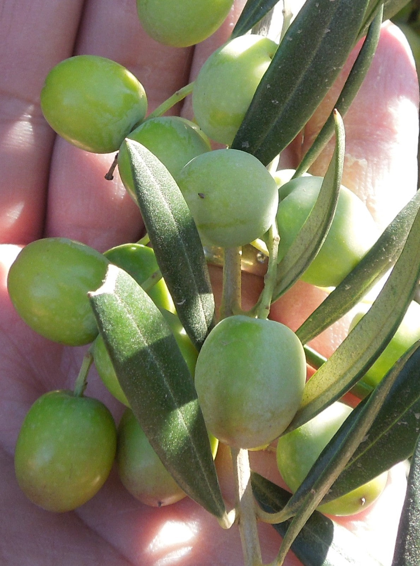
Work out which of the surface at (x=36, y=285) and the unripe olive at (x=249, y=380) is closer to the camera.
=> Going with the unripe olive at (x=249, y=380).
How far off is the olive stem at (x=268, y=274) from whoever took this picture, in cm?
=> Roughly 15cm from the viewpoint.
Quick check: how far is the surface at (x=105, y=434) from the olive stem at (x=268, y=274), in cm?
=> Estimated: 5cm.
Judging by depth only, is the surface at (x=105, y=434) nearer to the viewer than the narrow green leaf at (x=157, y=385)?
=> nope
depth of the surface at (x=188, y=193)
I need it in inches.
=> I'd estimate 6in.
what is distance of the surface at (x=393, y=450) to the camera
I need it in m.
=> About 0.15m from the camera.
